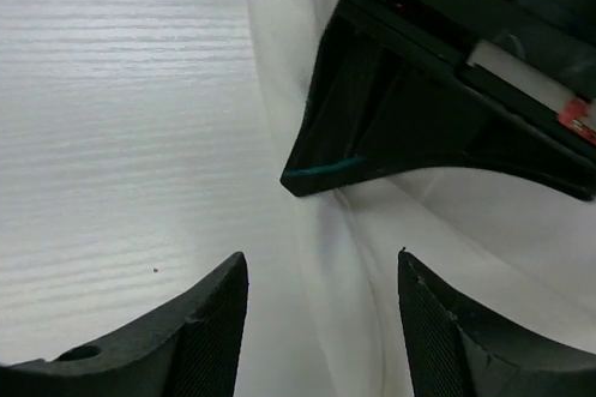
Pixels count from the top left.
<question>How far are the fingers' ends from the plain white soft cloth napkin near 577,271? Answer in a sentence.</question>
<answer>The Euclidean distance from the gripper fingertips to the plain white soft cloth napkin near 577,271 is 17 centimeters.</answer>
